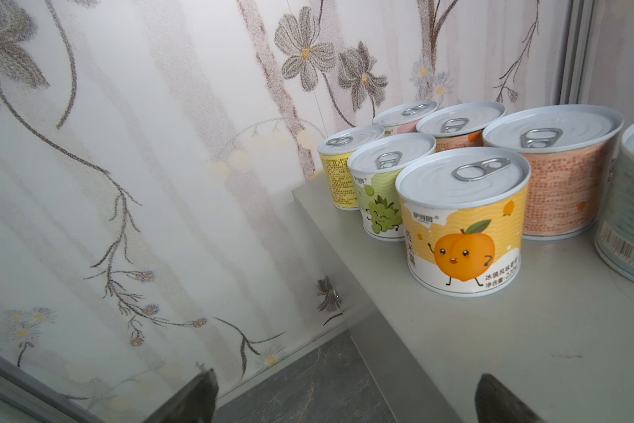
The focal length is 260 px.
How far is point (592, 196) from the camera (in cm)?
16.6
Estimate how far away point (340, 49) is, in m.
0.431
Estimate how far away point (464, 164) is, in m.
0.174
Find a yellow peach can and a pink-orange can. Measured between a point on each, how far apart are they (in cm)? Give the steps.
Yellow peach can: pixel (464, 188), depth ≈ 15.1 cm
Pink-orange can: pixel (563, 138), depth ≈ 16.4 cm
Difference in the image plane ≈ 7.5 cm
Depth difference = 16.4 − 15.1 = 1.3 cm
Straight-line distance = √(difference in the image plane² + depth difference²) = √(7.5² + 1.3²) = 7.6 cm
